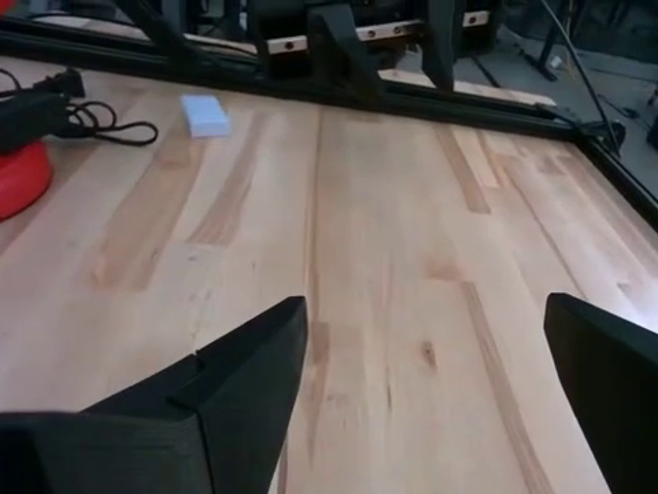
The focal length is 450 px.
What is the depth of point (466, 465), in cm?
22.6
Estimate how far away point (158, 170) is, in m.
0.368
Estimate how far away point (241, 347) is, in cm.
7.8
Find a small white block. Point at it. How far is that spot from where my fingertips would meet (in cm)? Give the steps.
Where the fingertips would meet: at (440, 321), depth ≈ 10.9 cm
Small white block: at (203, 111), depth ≈ 43.3 cm
Ahead = object depth - fingertip depth = 43.3 - 10.9 = 32.4 cm
Right of the fingertips ≈ -19.8 cm
Down from the fingertips ≈ -14.7 cm
Total distance = √(ahead² + right² + down²) = √(32.4² + (-19.8)² + (-14.7)²) = 40.7 cm
